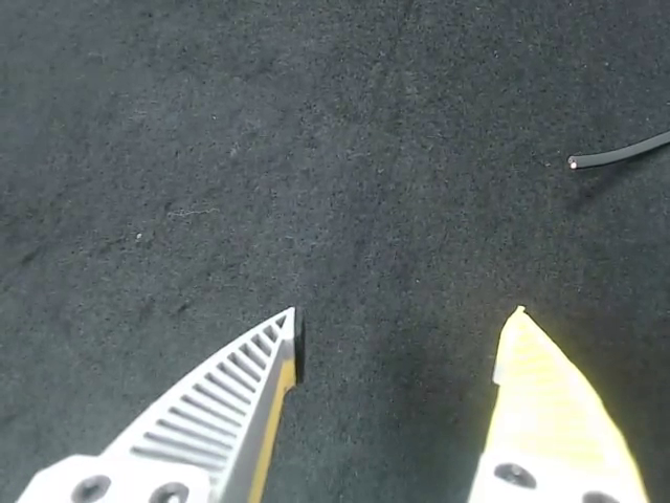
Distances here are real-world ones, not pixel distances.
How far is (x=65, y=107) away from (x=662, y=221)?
0.799 feet

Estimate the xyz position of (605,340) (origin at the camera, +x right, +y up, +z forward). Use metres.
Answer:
(0.094, -0.030, 0.165)

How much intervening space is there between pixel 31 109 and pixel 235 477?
0.19m

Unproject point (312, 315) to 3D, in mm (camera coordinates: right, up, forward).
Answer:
(-8, -23, 171)

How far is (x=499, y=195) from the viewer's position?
0.600ft

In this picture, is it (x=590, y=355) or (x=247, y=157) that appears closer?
(x=590, y=355)

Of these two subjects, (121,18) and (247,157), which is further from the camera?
(121,18)

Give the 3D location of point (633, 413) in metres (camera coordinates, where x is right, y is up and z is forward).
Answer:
(0.100, -0.053, 0.157)

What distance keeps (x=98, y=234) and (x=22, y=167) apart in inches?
1.84

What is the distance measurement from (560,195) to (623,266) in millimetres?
34

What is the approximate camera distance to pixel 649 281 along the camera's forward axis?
171 millimetres

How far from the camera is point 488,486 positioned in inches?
2.81

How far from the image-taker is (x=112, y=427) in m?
0.16

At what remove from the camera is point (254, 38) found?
0.21 metres

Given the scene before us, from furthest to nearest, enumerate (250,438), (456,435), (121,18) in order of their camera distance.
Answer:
(121,18) → (456,435) → (250,438)

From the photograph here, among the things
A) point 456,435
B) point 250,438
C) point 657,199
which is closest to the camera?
point 250,438

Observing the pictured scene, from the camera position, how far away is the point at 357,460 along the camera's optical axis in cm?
15.6

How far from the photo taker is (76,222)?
18.5 cm

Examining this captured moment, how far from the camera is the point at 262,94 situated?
0.20m

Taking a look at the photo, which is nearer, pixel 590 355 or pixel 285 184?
pixel 590 355

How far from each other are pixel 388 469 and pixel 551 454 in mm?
84

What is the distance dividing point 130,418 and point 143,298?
1.65 inches

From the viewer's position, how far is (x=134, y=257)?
18.1 cm
